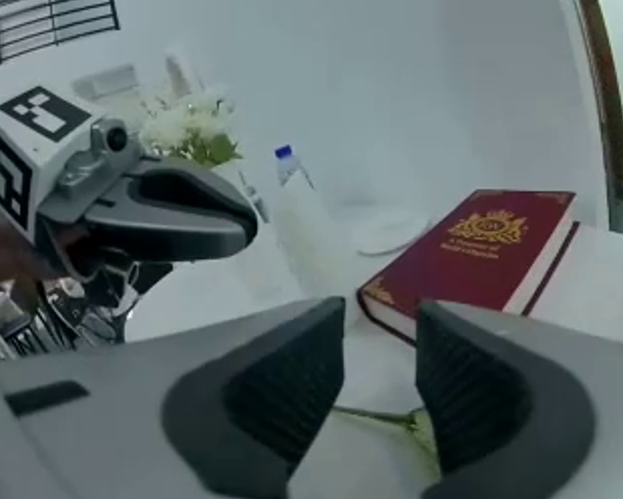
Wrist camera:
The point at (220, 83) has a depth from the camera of 111.8 centimetres.
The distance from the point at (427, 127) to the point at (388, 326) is 36.3 centimetres.
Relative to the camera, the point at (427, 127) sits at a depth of 49.8 centimetres.
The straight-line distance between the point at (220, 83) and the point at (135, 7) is 175.3 centimetres.
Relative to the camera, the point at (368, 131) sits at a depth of 62.4 centimetres.
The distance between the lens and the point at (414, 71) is 44.6 centimetres.
